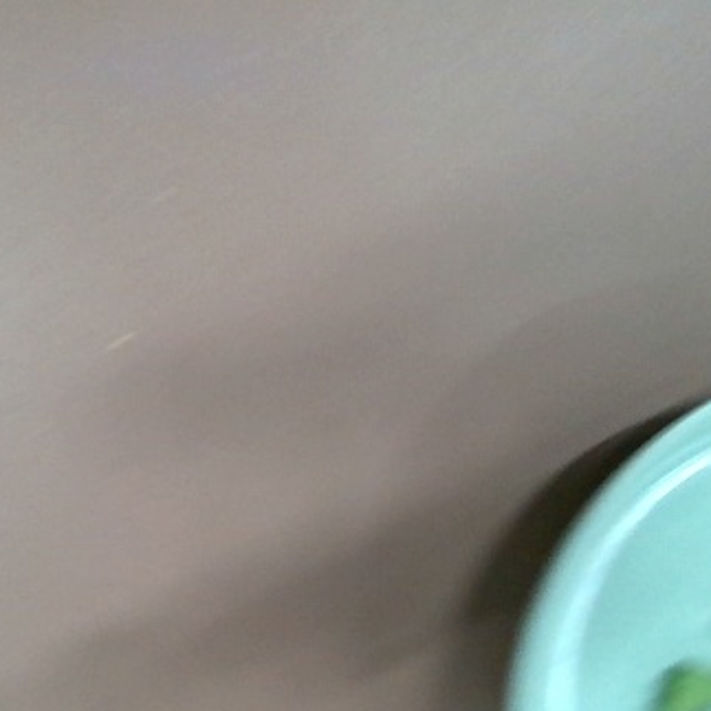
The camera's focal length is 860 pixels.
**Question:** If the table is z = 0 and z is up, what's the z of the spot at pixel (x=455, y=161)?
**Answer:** 0.000 m

